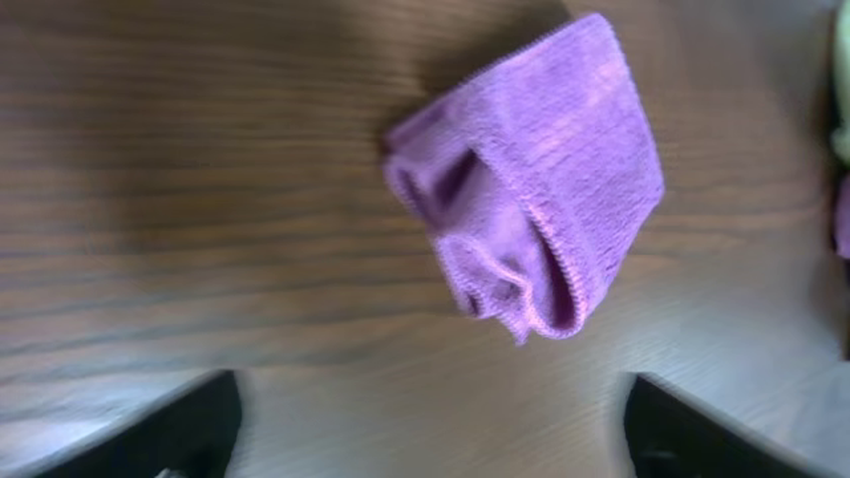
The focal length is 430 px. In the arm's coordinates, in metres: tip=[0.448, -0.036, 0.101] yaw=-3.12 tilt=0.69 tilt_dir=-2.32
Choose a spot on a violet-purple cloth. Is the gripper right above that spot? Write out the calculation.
Violet-purple cloth: pixel (523, 167)
Spot straight below the gripper: (303, 318)
Error right in the image ≈ 0.078 m
Error up in the image ≈ 0.066 m
Image right, in the arm's axes = (cos(yaw), sin(yaw)) = (cos(-3.12), sin(-3.12)) = (-1.000, -0.022)
Image up, in the arm's axes = (-sin(yaw), cos(yaw)) = (0.022, -1.000)
Move = error right × image right + error up × image up = 0.078 × (-1.000, -0.022) + 0.066 × (0.022, -1.000) = (-0.077, -0.068) m
Goal = tip + move = (0.448, -0.036) + (-0.077, -0.068) = (0.371, -0.104) m
Length of the move = √((-0.077)² + (-0.068)²) = 0.103 m
Lined up (within 0.02 m)? 0.103 ≥ 0.02, so no
